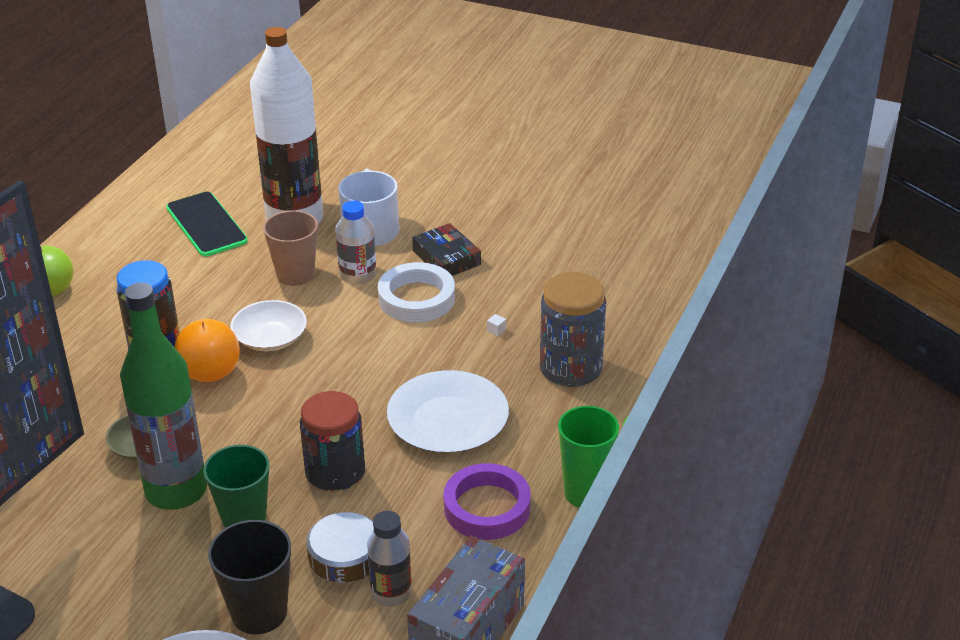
For the log: distance between pixel (267,40) and the cup at (235,475)? Answer in feet. Reply in plain English.
Taking depth into account, pixel (267,40) and the cup at (235,475) are 2.1 feet apart.
How much more remote from the camera is the bottle at (285,130) than the cup at (235,475)? Answer in feet. Reply in plain English.
The depth offset of the bottle at (285,130) relative to the cup at (235,475) is 1.2 feet.
What's farther from the viewpoint: pixel (921,510) or pixel (4,13)? Reply in plain English.
Measured from the camera, the farther of pixel (921,510) and pixel (4,13) is pixel (4,13).
